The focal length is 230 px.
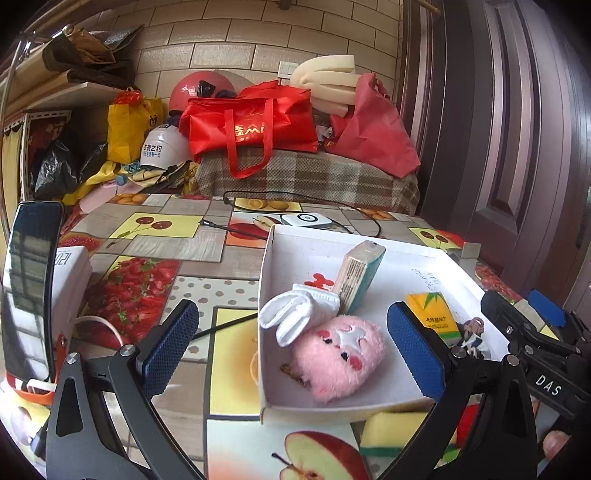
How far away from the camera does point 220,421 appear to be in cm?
11.4

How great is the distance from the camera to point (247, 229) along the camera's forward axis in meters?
0.396

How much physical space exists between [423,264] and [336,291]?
0.233 m

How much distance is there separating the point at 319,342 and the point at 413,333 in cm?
8.2

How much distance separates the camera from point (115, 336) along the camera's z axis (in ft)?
0.482

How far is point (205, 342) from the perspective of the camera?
0.576 ft

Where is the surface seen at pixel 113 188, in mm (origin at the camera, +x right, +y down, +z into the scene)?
(-579, -170, 554)

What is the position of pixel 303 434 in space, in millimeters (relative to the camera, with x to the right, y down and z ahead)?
(8, 133, 115)

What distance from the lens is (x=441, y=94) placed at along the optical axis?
0.560 m

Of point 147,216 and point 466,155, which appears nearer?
point 147,216

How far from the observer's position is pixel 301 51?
730 millimetres

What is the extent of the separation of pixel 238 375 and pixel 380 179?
0.659 meters

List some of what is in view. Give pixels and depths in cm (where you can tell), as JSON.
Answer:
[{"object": "stand", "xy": [31, 396]}, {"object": "yellow sponge", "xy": [395, 432]}, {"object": "white shallow box", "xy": [406, 255], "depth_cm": 34.5}, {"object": "pink plush toy", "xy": [340, 362], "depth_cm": 13.6}, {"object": "teal tissue pack", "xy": [360, 275], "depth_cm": 19.4}, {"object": "white rolled sock", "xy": [296, 314], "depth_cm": 14.9}]

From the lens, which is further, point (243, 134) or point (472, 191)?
point (472, 191)

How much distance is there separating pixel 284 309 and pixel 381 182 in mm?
619

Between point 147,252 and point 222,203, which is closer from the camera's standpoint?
point 147,252

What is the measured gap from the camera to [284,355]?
17.5 cm

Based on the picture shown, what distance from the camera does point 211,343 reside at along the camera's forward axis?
0.176 metres
